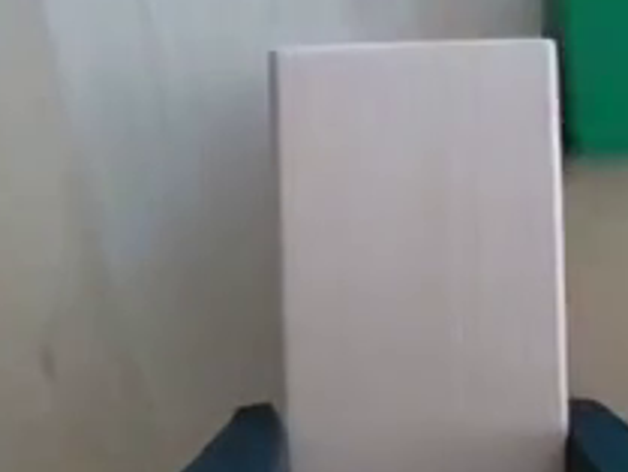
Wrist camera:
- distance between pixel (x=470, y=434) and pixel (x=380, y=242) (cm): 2
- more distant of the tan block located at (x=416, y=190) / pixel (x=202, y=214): pixel (x=202, y=214)
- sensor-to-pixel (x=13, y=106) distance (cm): 12
